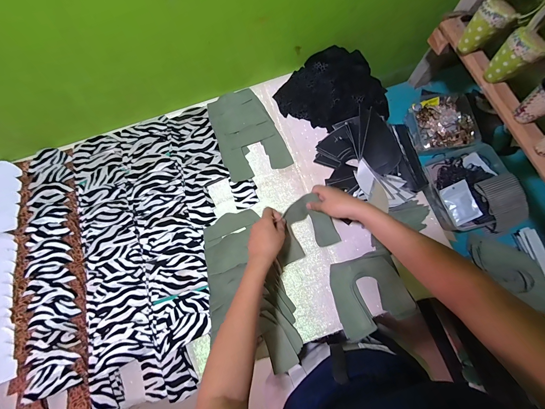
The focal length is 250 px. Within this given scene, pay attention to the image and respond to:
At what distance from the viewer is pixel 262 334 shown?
50.7cm

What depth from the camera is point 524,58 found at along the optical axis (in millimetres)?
439

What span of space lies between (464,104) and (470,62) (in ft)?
0.673

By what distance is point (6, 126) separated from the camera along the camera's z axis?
534 mm

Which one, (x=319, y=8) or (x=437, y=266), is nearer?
(x=437, y=266)

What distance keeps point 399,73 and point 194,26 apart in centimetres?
62.2

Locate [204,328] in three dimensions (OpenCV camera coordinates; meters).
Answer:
(-0.136, 0.250, 0.509)

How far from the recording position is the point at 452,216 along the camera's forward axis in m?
0.633

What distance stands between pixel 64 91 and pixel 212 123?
0.293m

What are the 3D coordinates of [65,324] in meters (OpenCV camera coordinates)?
(-0.429, 0.248, 0.526)

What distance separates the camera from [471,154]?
693mm

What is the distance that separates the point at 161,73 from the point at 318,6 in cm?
35.4

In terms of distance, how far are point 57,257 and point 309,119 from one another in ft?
2.147

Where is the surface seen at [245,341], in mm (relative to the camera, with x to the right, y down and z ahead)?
(-37, 186, 345)

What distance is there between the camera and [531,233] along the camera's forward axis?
2.082ft

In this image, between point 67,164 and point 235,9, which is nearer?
point 235,9

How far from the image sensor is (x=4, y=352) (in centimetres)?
51.5

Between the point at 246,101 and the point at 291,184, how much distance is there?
24.4cm

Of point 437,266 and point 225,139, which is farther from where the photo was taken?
point 225,139

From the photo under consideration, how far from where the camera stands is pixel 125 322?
0.517 m

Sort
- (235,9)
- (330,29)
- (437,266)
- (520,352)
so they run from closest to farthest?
(520,352), (437,266), (235,9), (330,29)

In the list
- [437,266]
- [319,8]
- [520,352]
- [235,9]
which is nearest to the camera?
[520,352]

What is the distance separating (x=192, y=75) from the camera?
0.563m
